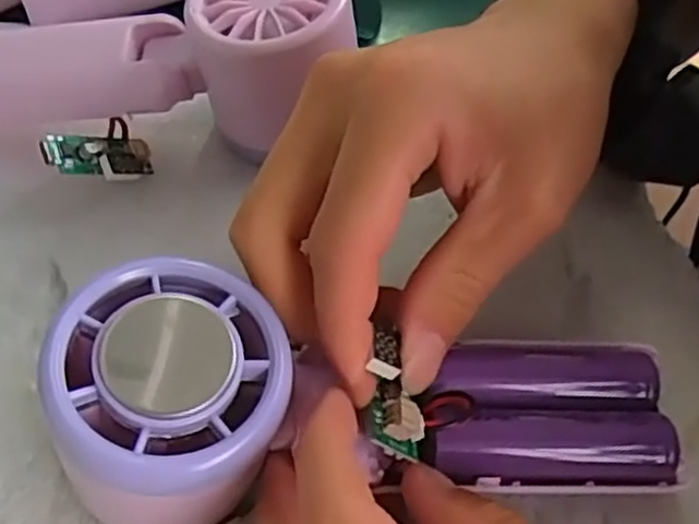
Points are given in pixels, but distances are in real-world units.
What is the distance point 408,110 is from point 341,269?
39mm

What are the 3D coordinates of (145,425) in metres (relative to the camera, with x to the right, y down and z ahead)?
(-0.044, 0.035, 0.160)

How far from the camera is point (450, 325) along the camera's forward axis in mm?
189

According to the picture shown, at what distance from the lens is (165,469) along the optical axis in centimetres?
15.7

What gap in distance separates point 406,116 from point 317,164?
2.6cm

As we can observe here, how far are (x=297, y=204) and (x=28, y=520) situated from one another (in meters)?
0.11

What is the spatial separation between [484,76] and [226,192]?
11.7 centimetres

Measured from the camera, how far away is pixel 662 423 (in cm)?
20.4

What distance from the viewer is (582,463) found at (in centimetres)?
19.9

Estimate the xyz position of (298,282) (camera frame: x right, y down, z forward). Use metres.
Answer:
(-0.013, 0.005, 0.189)

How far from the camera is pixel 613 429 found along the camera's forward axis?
0.20 metres

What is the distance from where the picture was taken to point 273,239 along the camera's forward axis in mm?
188

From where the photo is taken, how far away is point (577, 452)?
0.20 meters

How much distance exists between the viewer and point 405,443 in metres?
0.18

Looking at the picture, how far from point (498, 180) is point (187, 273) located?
80 millimetres

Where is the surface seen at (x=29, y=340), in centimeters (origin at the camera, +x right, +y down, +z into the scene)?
(-9.9, 2.4, 23.0)

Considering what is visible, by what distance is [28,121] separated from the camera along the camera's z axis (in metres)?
0.27
